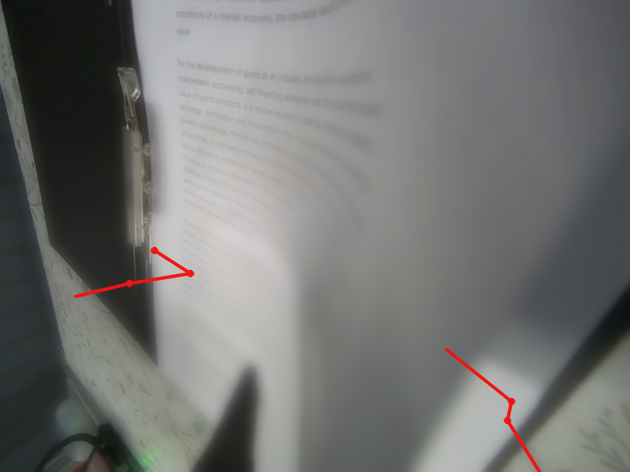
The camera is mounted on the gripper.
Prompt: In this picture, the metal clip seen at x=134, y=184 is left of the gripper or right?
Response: In the photo, the metal clip seen at x=134, y=184 is found to the left of the gripper.

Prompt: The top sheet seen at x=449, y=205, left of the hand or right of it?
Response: Relative to the gripper, the top sheet seen at x=449, y=205 is on the right.

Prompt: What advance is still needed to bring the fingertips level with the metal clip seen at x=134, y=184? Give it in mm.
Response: The metal clip seen at x=134, y=184 lies ahead of the gripper tips, along the gripper axis, by 94 mm.

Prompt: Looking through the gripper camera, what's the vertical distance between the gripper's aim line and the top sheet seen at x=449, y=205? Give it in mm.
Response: The gripper's vertical error to the top sheet seen at x=449, y=205, expressed in its own frame, is 56 mm up.

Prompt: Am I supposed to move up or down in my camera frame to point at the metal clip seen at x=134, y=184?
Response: As shown by the wrist cam, the gripper reaches the metal clip seen at x=134, y=184 in aim by moving up.

